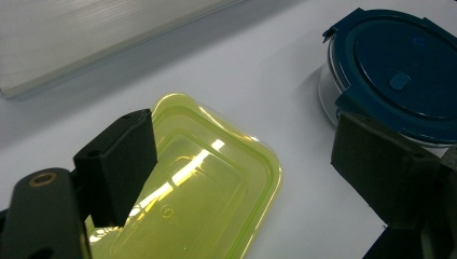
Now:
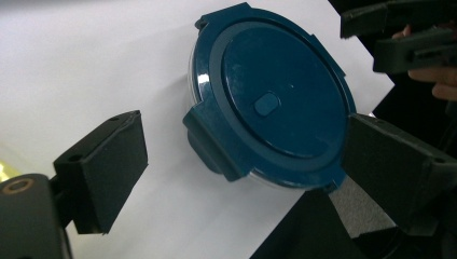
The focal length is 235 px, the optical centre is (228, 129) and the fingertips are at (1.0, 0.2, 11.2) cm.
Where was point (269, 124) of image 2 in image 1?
[405, 95]
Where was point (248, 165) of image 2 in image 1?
[397, 126]
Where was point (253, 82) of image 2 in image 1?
[383, 66]
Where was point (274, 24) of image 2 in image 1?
[387, 18]
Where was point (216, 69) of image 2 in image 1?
[351, 62]
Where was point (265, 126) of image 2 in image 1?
[401, 97]
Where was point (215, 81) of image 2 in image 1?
[353, 70]
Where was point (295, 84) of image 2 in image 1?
[420, 62]
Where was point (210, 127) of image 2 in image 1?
[361, 103]
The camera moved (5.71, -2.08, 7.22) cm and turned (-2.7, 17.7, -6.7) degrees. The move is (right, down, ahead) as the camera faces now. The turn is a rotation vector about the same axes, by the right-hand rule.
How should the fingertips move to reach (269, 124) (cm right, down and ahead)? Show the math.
Same point in image 1: (405, 95)
Lens distortion: small
With the camera's turn undone = (405, 95) rotated by (2.7, -17.7, 6.7) degrees = (314, 104)
Disparity in x = 314 − 269 = 45 px
Pixels from centre = 314 − 228 = 86 px
Depth = (focal length × move right − pixels from centre × move ahead) / disparity = (235 × 5.71 − 86 × 7.22) / 45 = (1341.85 − 620.92) / 45 = 720.93 / 45 = 16.0 cm
Right of the camera = (x − centre x) × depth / focal length = (269 − 228) × 16.0 / 235 = 2.8 cm
Down from the camera = (y − centre y) × depth / focal length = (124 − 129) × 16.0 / 235 = -0.3 cm
From the fingertips = (right, down, depth) − fingertips = (2.8, -0.3, 16.0) − (1.0, 0.2, 11.2) = (1.8, -0.5, 4.8) cm
Would closing now pinch that exact spot? no
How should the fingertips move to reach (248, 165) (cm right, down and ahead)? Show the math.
Same point in image 1: (397, 126)
Lens distortion: small
With the camera's turn undone = (397, 126) rotated by (2.7, -17.7, 6.7) degrees = (305, 129)
Disparity in x = 305 − 248 = 57 px
Pixels from centre = 305 − 228 = 77 px
Depth = (focal length × move right − pixels from centre × move ahead) / disparity = (235 × 5.71 − 77 × 7.22) / 57 = (1341.85 − 555.94) / 57 = 785.91 / 57 = 13.8 cm
Right of the camera = (x − centre x) × depth / focal length = (248 − 228) × 13.8 / 235 = 1.2 cm
Down from the camera = (y − centre y) × depth / focal length = (165 − 129) × 13.8 / 235 = 2.1 cm
From the fingertips = (right, down, depth) − fingertips = (1.2, 2.1, 13.8) − (1.0, 0.2, 11.2) = (0.2, 1.9, 2.6) cm
Would closing now pinch that exact spot? no
